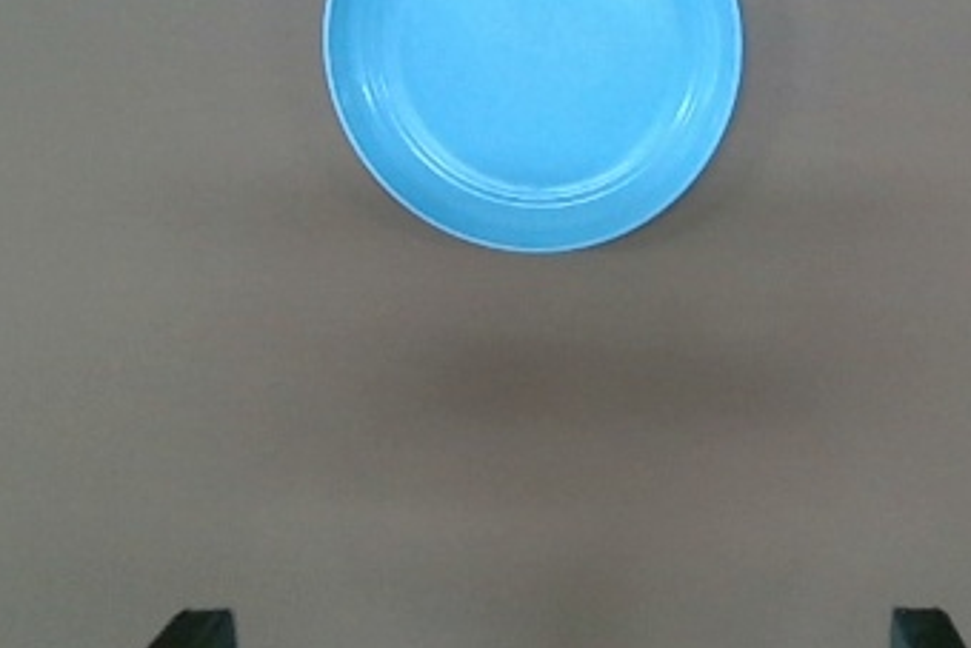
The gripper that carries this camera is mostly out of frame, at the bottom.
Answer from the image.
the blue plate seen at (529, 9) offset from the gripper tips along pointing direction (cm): 38.7
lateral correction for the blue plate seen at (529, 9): left
